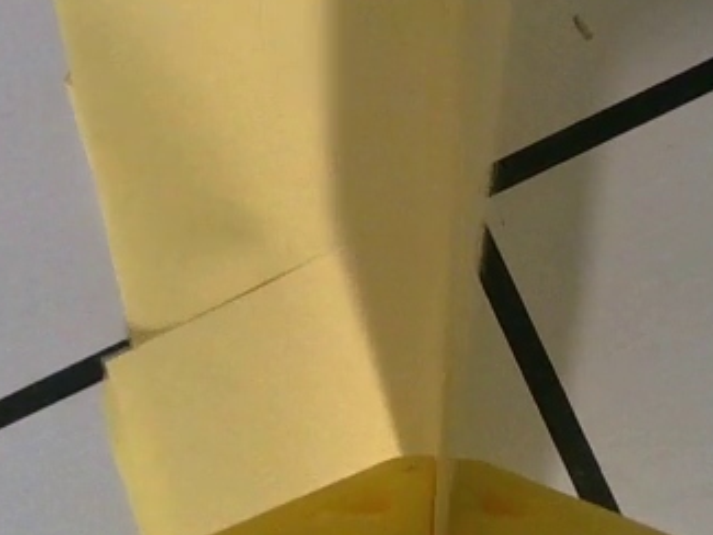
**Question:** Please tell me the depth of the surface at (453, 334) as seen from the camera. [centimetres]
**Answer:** around 11.4 centimetres

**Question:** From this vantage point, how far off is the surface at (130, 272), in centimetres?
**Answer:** around 12.7 centimetres

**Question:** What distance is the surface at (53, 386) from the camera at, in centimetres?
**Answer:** around 12.9 centimetres

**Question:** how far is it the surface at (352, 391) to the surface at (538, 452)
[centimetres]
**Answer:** around 2.5 centimetres

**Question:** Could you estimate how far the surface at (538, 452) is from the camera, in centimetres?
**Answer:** around 11.1 centimetres

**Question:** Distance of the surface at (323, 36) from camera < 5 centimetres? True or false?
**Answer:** false

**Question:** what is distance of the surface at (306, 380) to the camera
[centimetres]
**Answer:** around 11.9 centimetres

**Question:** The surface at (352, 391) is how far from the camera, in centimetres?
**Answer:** around 11.7 centimetres

